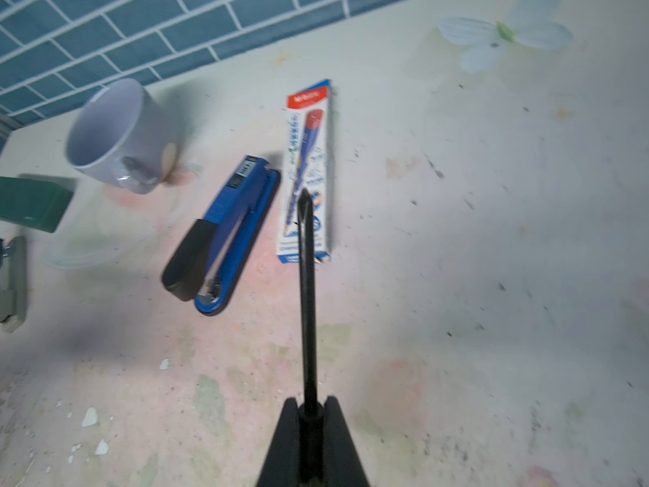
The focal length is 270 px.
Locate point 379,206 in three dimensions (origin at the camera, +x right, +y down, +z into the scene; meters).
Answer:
(0.050, -0.031, 0.257)

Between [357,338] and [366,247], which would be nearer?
[357,338]

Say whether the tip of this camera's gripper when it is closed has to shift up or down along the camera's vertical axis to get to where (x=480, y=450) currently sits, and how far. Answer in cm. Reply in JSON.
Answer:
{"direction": "down", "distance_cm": 7.1}

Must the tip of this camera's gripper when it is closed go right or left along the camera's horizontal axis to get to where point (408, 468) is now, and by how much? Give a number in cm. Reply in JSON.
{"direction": "right", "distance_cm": 6.3}

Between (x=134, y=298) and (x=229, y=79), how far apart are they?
30.7 centimetres

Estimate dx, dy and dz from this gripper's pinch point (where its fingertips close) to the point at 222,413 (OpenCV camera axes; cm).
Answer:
(-8.2, 8.5, 13.6)

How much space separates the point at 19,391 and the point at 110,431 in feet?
0.566

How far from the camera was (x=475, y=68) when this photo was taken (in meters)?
0.283

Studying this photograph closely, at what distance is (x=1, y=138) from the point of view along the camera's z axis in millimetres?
579

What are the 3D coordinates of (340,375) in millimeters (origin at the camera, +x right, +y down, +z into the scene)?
(12, 98, 215)

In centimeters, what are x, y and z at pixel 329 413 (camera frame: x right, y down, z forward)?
(0.1, 4.9, 8.3)

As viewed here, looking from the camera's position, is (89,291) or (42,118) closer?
(89,291)

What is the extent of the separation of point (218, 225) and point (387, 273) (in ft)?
0.503

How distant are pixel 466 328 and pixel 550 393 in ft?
0.185

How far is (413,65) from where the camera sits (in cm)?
30.6

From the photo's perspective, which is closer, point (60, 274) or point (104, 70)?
point (60, 274)

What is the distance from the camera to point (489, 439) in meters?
0.179

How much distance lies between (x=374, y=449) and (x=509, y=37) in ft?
1.200

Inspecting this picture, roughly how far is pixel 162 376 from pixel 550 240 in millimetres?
352

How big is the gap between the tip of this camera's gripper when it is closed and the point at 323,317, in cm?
14.2

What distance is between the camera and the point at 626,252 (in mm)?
197

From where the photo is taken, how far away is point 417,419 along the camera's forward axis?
0.630 ft

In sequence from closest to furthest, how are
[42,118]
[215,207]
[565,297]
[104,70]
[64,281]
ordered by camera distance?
[565,297]
[215,207]
[64,281]
[104,70]
[42,118]

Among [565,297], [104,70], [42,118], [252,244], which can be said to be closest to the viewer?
[565,297]

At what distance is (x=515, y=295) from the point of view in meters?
0.205

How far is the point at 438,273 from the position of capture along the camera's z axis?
0.223m

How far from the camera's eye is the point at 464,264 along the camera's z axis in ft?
0.724
